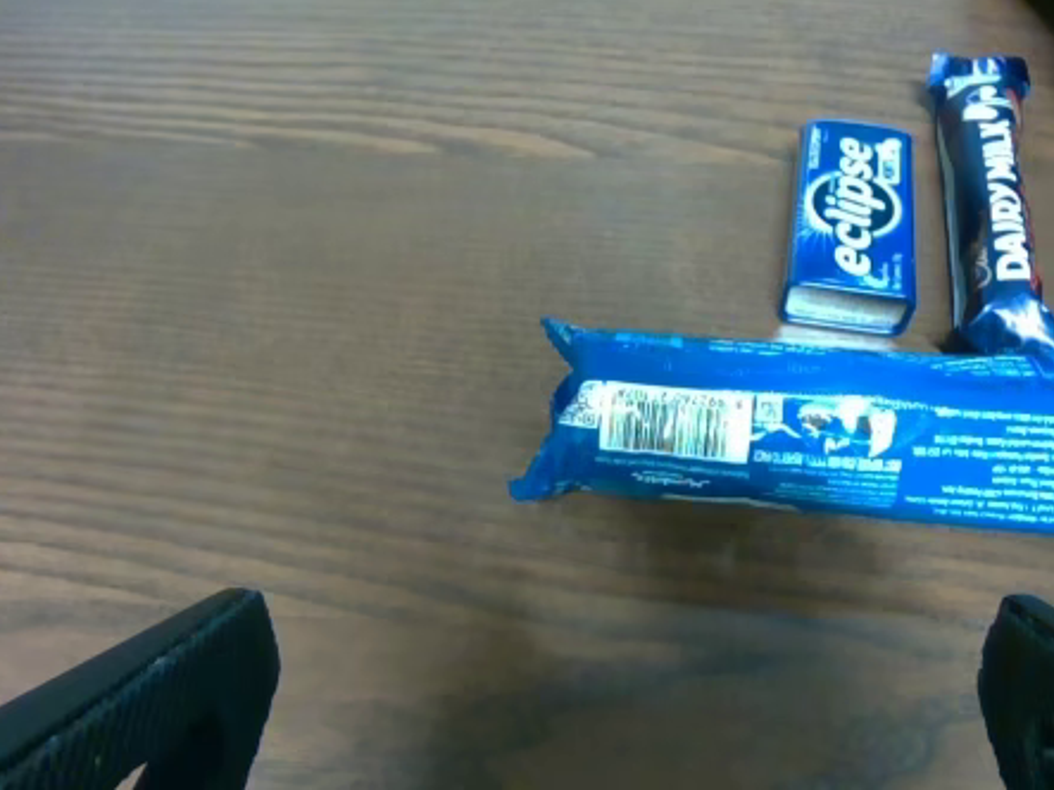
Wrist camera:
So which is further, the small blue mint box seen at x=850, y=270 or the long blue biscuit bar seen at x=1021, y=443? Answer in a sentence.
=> Between the small blue mint box seen at x=850, y=270 and the long blue biscuit bar seen at x=1021, y=443, the greater distance from the camera belongs to the small blue mint box.
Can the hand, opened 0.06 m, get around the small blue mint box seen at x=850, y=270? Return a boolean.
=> true
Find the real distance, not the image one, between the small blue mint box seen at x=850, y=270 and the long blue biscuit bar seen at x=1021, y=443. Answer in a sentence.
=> The distance of the small blue mint box seen at x=850, y=270 from the long blue biscuit bar seen at x=1021, y=443 is about 2.9 in.
